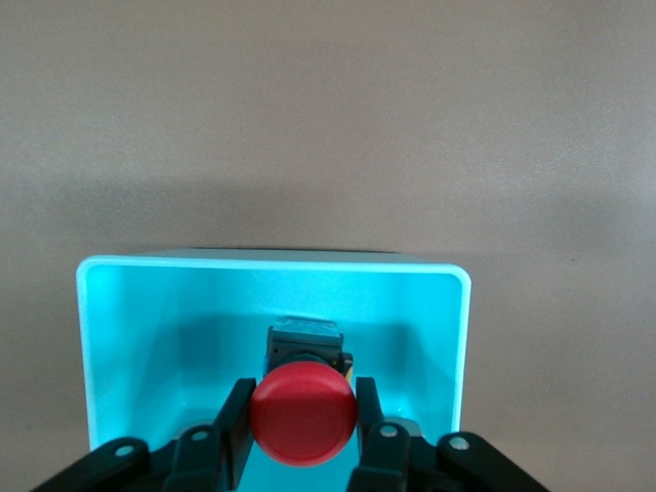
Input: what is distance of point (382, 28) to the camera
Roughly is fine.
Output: approximately 20 cm
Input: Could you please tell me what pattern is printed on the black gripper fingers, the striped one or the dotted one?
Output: The gripper fingers are plain black, with neither stripes nor dots.
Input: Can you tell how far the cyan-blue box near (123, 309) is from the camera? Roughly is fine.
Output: approximately 17 cm
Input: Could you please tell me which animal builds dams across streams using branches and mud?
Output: The beaver
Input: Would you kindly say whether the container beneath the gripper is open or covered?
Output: It is open at the top, with no lid on it.
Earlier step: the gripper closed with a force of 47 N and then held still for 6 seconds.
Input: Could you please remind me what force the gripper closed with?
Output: 47 N
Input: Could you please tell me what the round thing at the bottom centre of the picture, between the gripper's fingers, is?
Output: A red button
